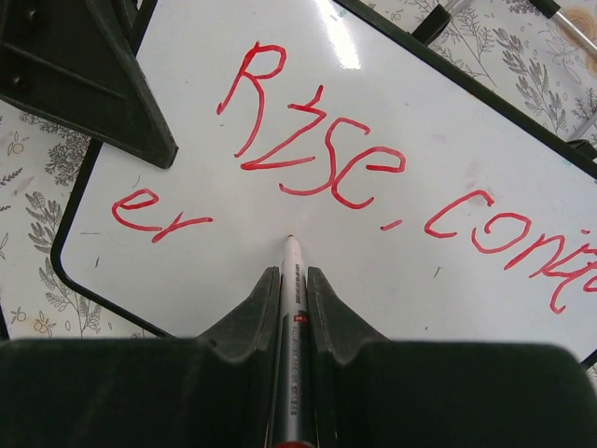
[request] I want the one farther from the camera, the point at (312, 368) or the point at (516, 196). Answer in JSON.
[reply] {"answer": "point at (516, 196)"}
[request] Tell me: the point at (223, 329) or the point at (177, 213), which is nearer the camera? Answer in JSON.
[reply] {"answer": "point at (223, 329)"}
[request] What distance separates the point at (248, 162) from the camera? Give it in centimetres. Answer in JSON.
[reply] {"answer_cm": 18}
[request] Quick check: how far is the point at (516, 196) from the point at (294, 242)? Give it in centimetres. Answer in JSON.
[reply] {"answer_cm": 11}
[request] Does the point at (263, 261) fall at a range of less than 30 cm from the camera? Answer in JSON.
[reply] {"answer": true}
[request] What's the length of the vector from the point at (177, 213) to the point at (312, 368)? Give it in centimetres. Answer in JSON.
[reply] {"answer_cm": 13}
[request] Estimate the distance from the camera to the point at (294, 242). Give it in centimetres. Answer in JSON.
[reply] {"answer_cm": 17}
